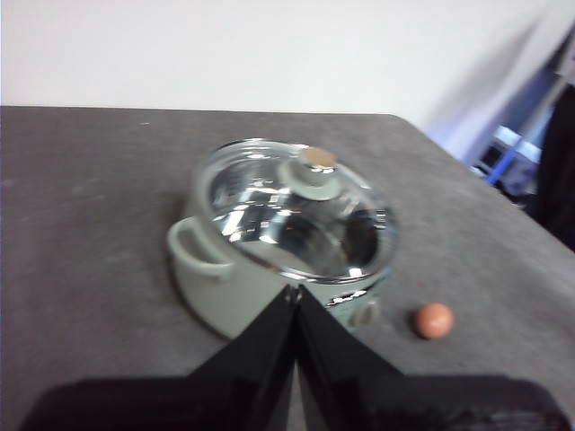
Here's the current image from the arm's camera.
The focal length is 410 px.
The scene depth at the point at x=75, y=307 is 0.422 m.
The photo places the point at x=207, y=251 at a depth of 0.380 m.
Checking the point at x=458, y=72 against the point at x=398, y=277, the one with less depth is the point at x=398, y=277.
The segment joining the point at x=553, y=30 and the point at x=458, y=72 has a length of 0.424 m.
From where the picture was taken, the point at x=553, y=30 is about 1.338 m away.
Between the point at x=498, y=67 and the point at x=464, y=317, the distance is 1.035 m.
